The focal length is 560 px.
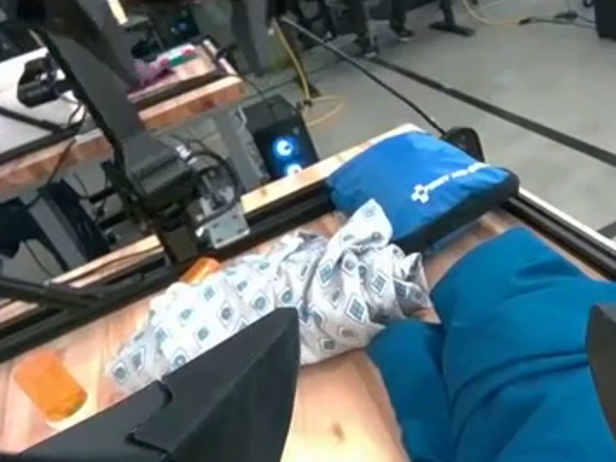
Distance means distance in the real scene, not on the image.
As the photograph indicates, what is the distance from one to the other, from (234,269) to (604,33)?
349.1cm

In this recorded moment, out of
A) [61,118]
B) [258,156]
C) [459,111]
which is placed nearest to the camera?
[61,118]

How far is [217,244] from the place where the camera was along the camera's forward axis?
2.561ft

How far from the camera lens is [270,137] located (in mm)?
2466

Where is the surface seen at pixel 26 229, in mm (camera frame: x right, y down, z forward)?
(-837, -3, 1865)

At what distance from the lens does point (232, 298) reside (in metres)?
0.541

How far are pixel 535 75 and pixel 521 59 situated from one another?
362 mm

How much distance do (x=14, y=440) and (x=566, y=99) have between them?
2865 mm

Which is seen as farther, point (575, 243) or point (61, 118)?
point (61, 118)

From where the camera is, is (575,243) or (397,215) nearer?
(575,243)

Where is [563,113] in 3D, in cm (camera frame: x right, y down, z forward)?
(128.1, -59.6, 266.6)

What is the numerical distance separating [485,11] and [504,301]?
5.013m

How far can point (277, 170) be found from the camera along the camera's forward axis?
8.297ft

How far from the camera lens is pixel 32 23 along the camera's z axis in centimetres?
37.7

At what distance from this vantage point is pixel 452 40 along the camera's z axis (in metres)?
4.422

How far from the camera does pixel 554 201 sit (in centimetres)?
207.9

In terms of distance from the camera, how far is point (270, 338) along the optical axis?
92 mm

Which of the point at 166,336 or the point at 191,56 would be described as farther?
the point at 191,56

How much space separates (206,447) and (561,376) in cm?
30.2

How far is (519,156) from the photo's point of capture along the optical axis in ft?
8.184

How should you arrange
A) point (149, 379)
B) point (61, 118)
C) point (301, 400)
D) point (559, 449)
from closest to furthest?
point (559, 449), point (301, 400), point (149, 379), point (61, 118)

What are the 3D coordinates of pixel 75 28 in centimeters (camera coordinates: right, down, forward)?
(-13.7, -12.2, 36.7)

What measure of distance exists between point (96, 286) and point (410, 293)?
510mm
